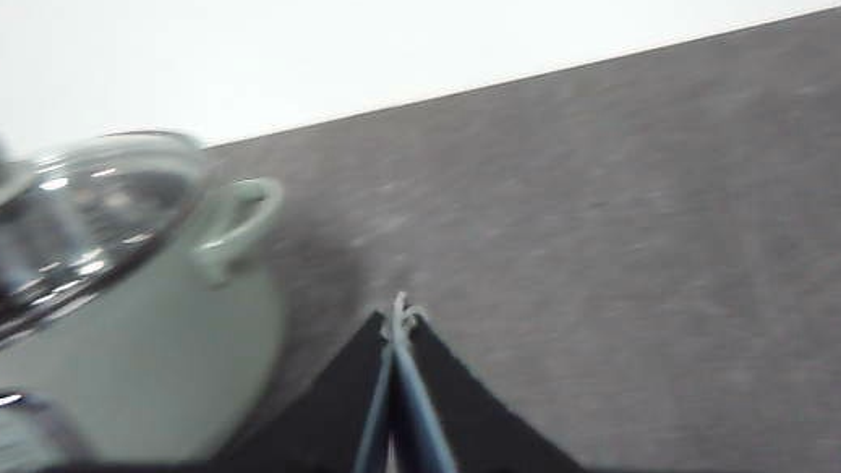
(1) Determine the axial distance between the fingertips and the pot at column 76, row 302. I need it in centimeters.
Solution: 16.8
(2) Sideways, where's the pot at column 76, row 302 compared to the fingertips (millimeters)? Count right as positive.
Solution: -143
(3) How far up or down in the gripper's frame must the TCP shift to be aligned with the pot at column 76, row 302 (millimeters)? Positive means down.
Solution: 93
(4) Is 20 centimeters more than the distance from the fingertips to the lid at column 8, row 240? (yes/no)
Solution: no
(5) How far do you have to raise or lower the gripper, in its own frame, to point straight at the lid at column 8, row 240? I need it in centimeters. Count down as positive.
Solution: 9.7
